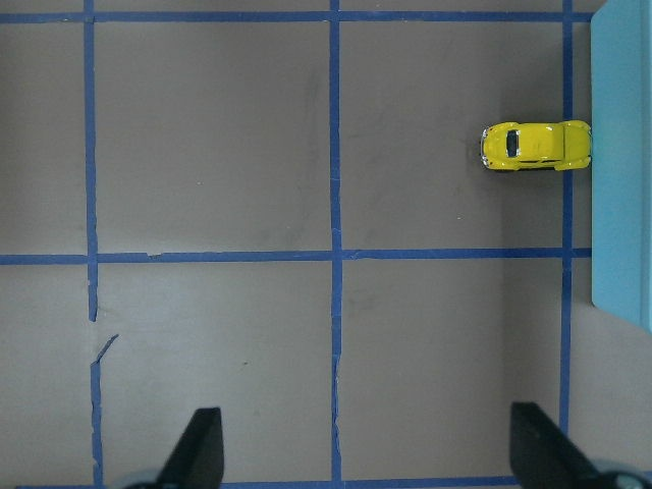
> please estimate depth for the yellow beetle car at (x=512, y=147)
Approximately 0.446 m.
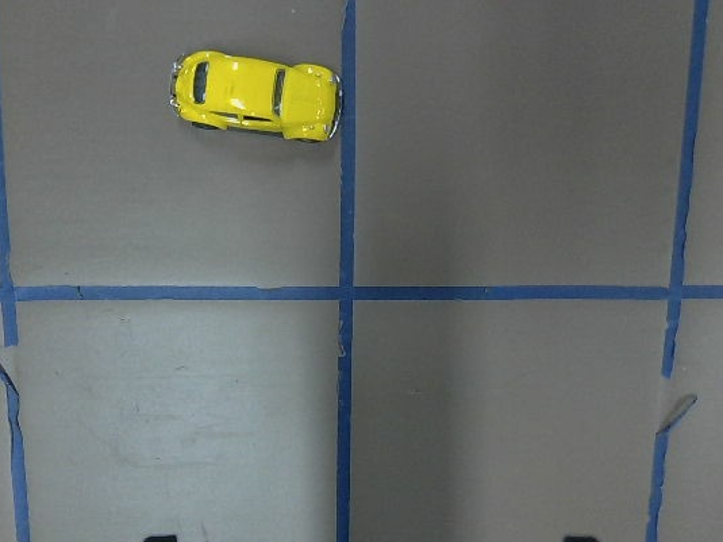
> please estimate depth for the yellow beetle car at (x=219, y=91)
Approximately 0.404 m.
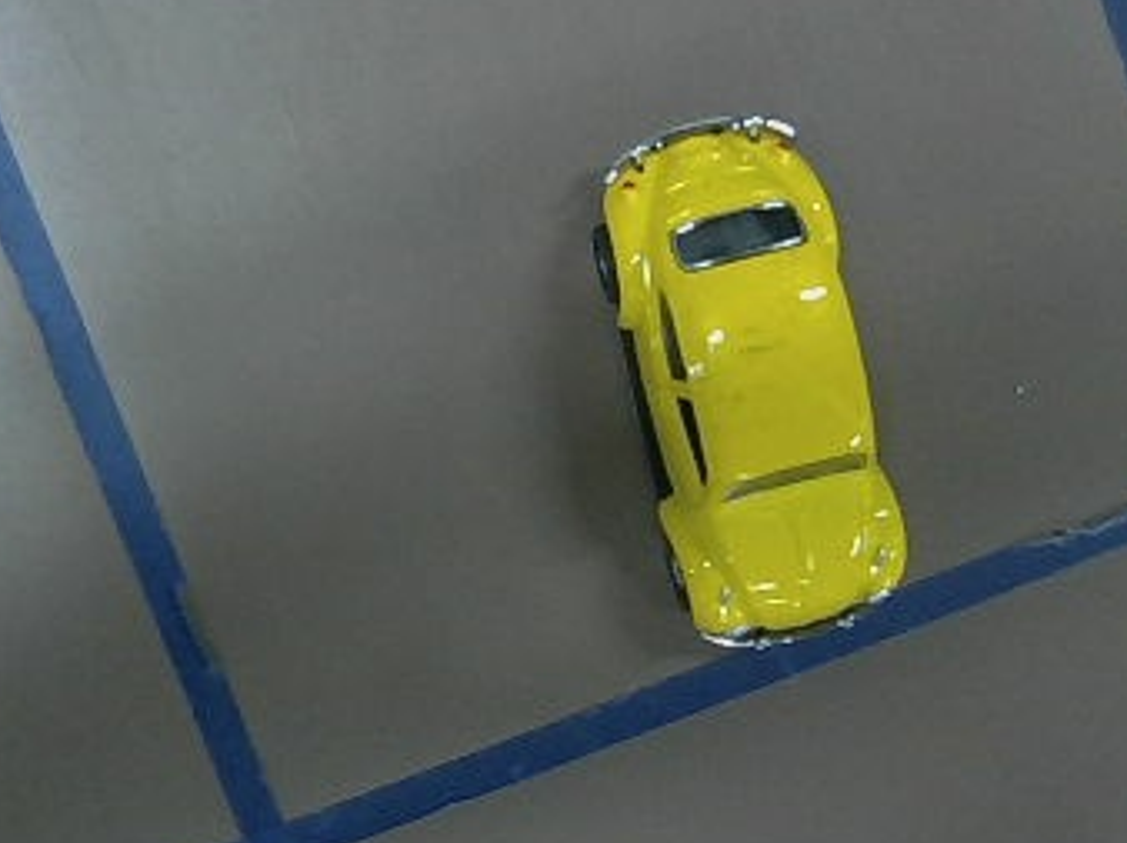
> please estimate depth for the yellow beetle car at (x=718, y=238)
Approximately 0.294 m.
